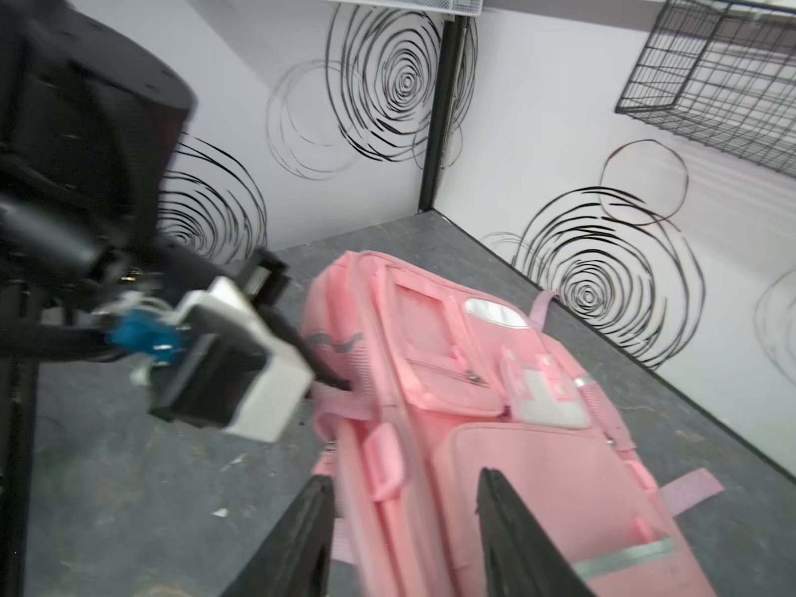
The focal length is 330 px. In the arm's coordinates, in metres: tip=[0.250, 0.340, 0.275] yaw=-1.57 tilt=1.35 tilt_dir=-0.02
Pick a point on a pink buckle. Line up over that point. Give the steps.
Pink buckle: at (380, 446)
Where the gripper would land: (381, 586)
Gap right in the picture ≈ -0.003 m
Gap up in the picture ≈ 0.058 m
Picture right, in the arm's axes = (cos(yaw), sin(yaw)) = (cos(-1.57), sin(-1.57)) = (0.001, -1.000)
Picture up, in the arm's axes = (-sin(yaw), cos(yaw)) = (1.000, 0.001)
Move = gap right × picture right + gap up × picture up = -0.003 × (0.001, -1.000) + 0.058 × (1.000, 0.001) = (0.058, 0.003) m
Goal = tip + move = (0.250, 0.340) + (0.058, 0.003) = (0.308, 0.343) m
Length of the move = √(0.058² + 0.003²) = 0.058 m
Lined up before moving (within 0.02 m)? 0.058 ≥ 0.02, so no
